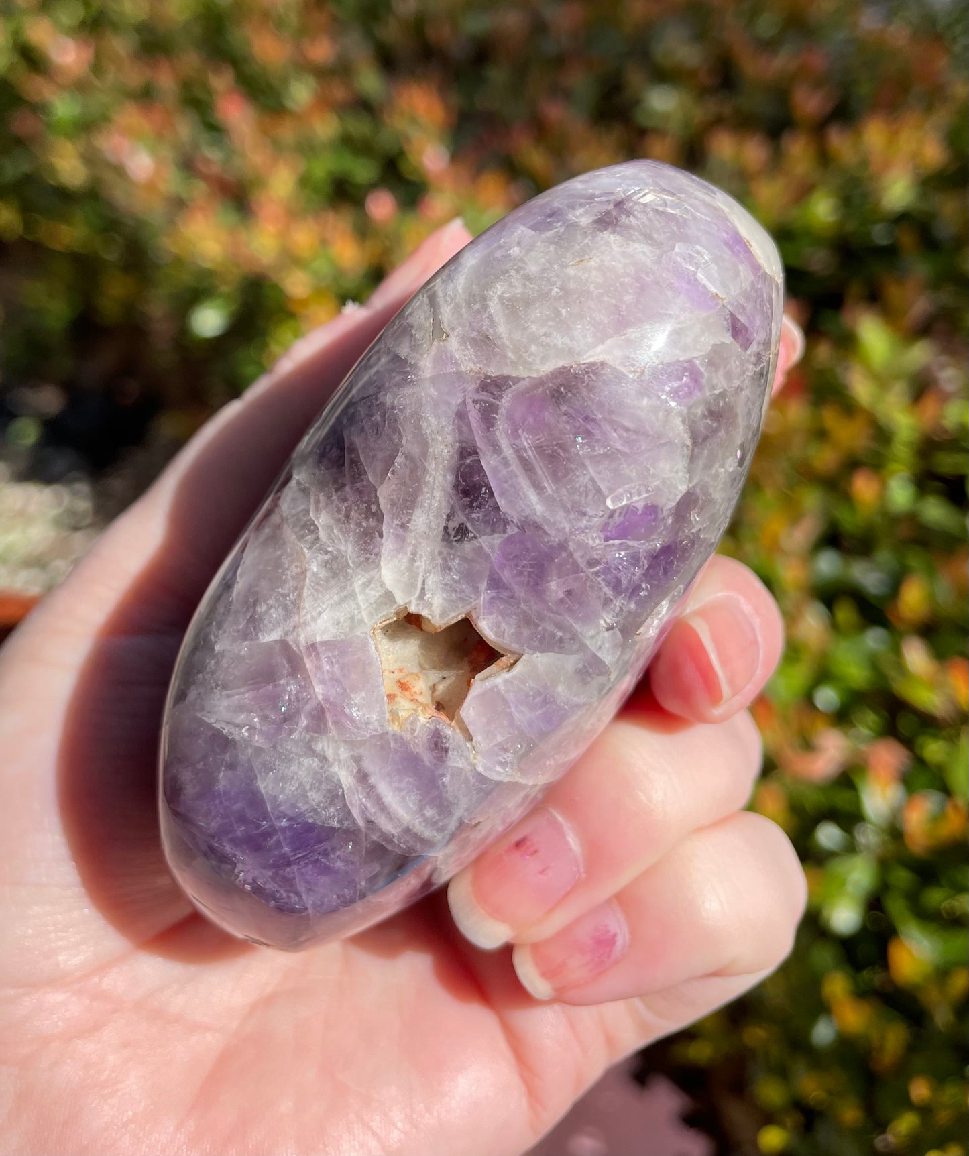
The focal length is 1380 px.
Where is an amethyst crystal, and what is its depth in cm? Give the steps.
Location: (469, 554)
Edge pixels: (214, 918), (717, 190)
Size in pixels = sqrt((717 - 214)**2 + (918 - 190)**2) = 885 px
True size ~ 9.2 cm
Distance = focal length * true size / size in pixels = 1380 * 9.2 / 885 = 14.3 cm
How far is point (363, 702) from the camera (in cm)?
14.3
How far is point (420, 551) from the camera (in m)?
0.141
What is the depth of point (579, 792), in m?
0.170
